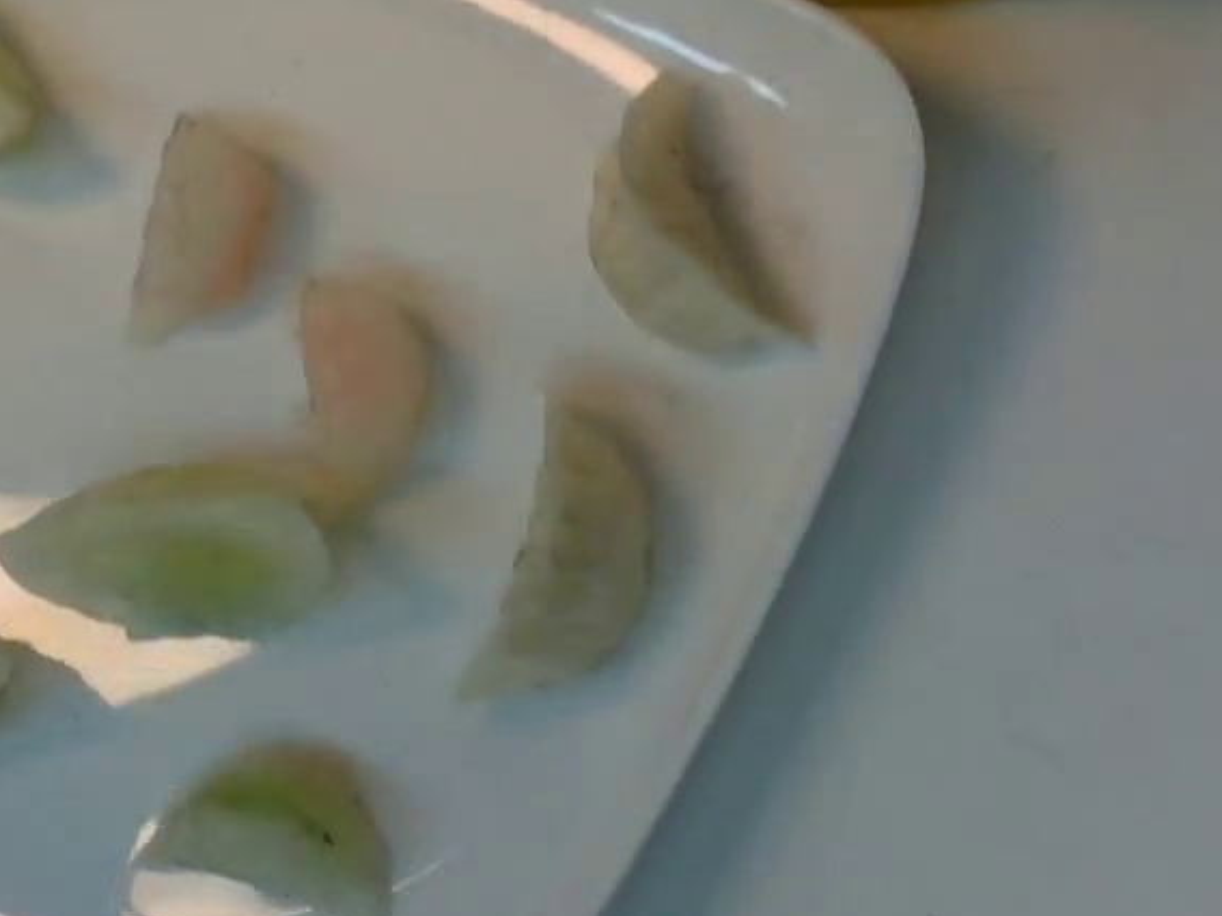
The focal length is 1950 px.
Should the operator aim the camera further right or left to push the pale green dumpling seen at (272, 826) out of the frame sooner?
=> Right
To centre the pale green dumpling, which direction would be productive to pan, right or left?
=> Left
